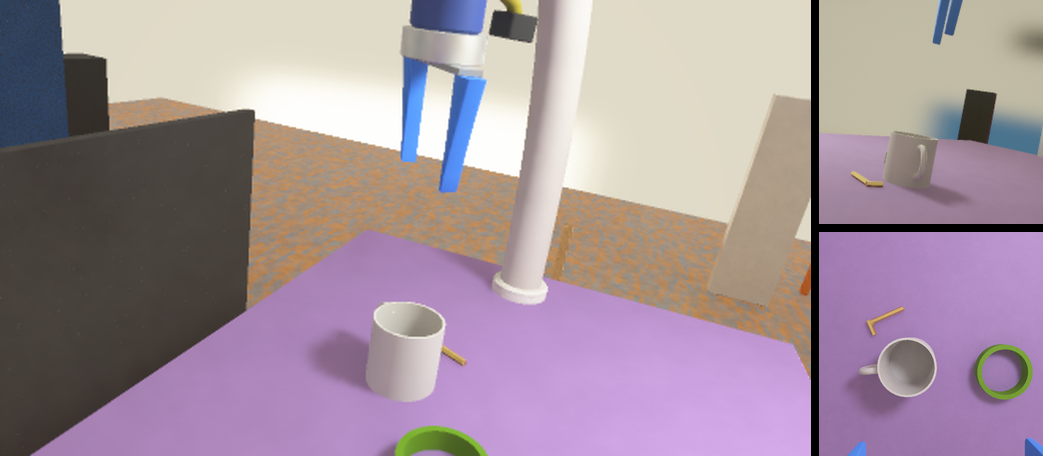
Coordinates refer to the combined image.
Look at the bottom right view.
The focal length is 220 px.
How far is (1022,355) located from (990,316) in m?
0.09

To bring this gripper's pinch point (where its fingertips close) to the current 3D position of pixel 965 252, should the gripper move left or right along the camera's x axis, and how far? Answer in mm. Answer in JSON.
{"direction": "right", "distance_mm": 52}

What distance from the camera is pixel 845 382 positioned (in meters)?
0.40

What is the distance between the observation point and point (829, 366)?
396 mm

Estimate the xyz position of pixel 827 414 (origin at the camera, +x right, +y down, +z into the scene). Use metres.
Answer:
(-0.185, 0.127, 0.399)

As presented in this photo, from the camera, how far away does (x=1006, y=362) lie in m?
0.40

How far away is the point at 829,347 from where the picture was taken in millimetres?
395

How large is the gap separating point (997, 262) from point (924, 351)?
199 mm

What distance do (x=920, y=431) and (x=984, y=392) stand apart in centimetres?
13.4

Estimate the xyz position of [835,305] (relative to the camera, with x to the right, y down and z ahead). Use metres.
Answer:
(-0.168, -0.068, 0.392)

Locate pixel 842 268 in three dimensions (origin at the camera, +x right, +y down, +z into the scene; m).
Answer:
(-0.156, -0.133, 0.390)

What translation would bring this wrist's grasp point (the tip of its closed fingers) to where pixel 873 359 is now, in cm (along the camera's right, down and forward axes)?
(-11.1, -3.5, 26.3)

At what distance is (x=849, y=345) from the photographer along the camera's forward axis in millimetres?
395

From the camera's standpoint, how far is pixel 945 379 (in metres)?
0.40

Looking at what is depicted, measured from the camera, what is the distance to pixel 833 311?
39.2cm

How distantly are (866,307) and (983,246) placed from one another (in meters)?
0.23

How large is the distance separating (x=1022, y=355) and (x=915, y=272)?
228 millimetres

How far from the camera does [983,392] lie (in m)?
0.40

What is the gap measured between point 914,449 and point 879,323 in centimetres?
23.3

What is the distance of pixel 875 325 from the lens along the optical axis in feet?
1.29

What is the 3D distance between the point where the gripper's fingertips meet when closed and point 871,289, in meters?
0.33
